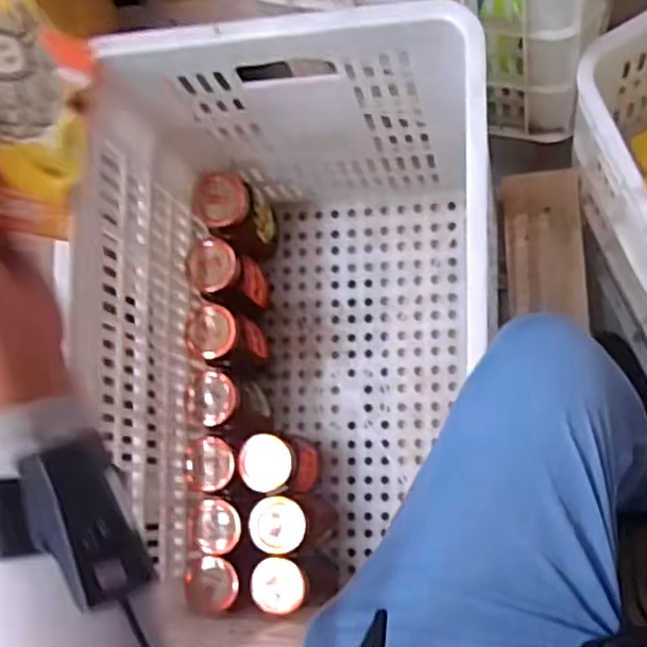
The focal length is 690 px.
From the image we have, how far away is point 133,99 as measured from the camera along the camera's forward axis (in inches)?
27.70

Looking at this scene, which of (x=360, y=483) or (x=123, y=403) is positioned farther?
(x=360, y=483)

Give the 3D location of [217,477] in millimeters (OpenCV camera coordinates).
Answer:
(-108, 168, 725)

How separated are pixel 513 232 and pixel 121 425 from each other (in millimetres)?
493

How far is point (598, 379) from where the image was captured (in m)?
0.423

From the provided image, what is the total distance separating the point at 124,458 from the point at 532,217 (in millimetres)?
533

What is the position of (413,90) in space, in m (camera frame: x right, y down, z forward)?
(0.089, -0.201, 0.681)

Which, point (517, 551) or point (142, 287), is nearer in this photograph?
point (517, 551)

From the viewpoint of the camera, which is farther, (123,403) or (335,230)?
(335,230)

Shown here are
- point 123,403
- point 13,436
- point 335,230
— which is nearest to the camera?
point 13,436

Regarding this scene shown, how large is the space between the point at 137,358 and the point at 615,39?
0.548 meters

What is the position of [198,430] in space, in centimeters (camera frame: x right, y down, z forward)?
(-13.4, 12.7, 77.8)

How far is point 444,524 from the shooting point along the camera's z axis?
387 millimetres

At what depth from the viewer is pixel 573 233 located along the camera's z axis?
0.817 m

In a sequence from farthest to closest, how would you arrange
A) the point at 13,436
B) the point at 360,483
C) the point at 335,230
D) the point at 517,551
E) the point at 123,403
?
the point at 335,230 → the point at 360,483 → the point at 123,403 → the point at 517,551 → the point at 13,436

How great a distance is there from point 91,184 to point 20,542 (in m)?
0.415

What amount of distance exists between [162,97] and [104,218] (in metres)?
0.126

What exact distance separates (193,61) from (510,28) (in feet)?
0.923

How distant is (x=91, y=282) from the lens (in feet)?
2.113

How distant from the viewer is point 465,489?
1.284ft

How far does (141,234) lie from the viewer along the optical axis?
0.736 meters

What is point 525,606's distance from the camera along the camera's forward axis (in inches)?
14.00

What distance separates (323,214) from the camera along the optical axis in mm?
894
